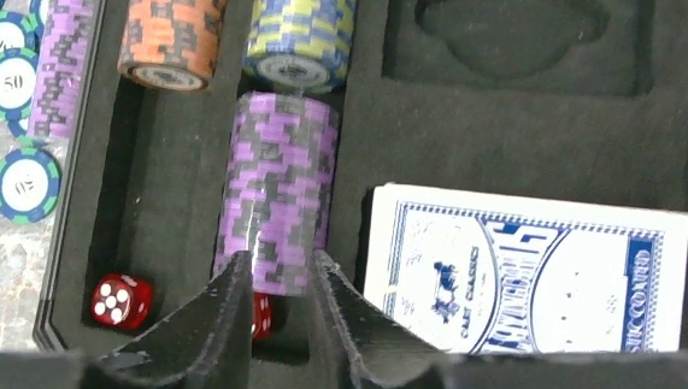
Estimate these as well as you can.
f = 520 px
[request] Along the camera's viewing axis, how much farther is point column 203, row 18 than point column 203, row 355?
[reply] 11.8 cm
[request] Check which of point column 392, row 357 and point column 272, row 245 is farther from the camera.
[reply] Point column 272, row 245
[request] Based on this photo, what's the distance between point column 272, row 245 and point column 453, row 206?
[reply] 6.1 cm
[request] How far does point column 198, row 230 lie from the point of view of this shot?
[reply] 19.1 cm
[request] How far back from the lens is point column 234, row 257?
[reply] 13.4 cm
